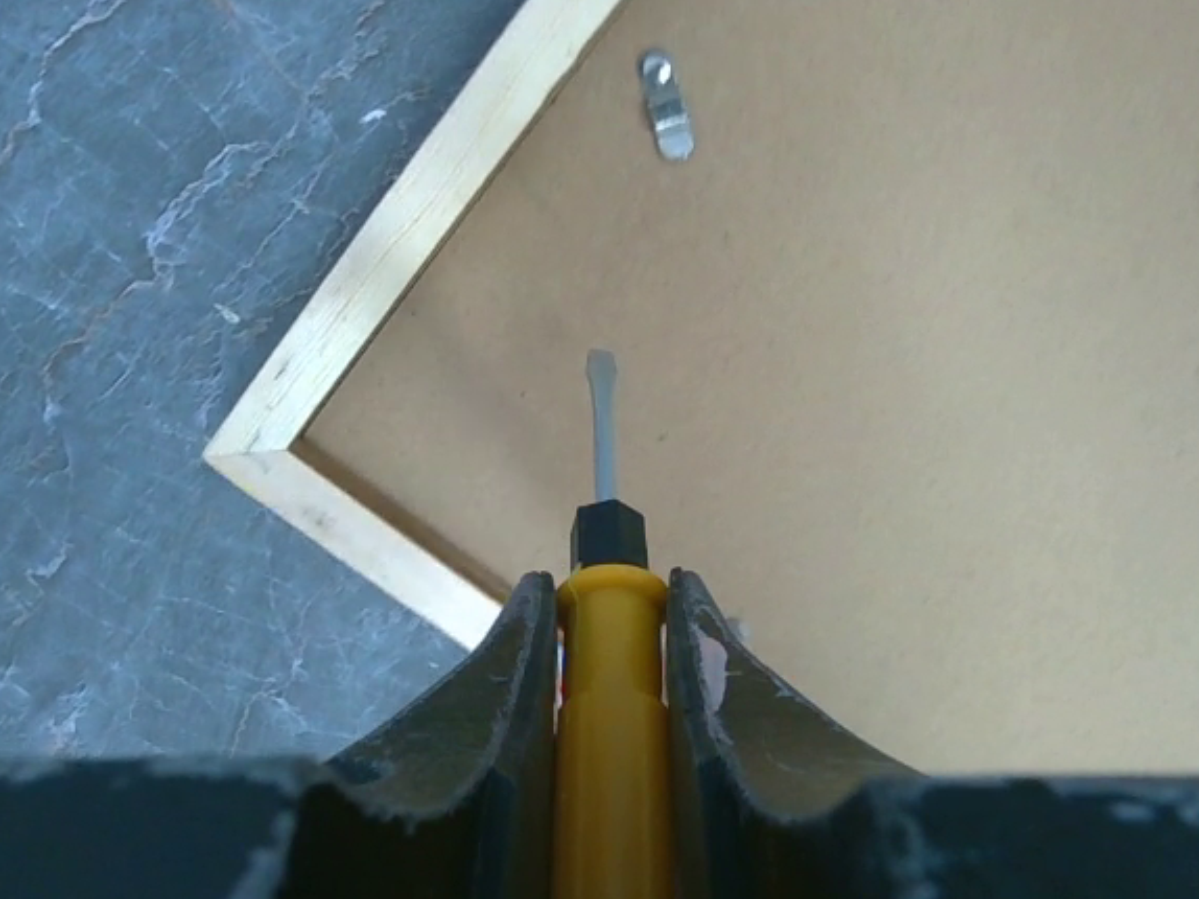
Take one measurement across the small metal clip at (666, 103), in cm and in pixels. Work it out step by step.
True size ≈ 2.4 cm
Endpoints: (652, 51), (681, 160)
Size in the image = √((681 − 652)² + (160 − 51)²) = 113 px
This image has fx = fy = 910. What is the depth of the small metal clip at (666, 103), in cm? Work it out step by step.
Depth = focal length × true size ÷ size in the image = 910 × 2.4 ÷ 113 = 19.3 cm
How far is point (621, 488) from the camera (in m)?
0.23
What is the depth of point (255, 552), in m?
0.24
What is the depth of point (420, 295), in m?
0.21
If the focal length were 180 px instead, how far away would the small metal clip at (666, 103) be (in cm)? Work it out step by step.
Depth = focal length × true size ÷ size in the image = 180 × 2.4 ÷ 113 = 3.8 cm
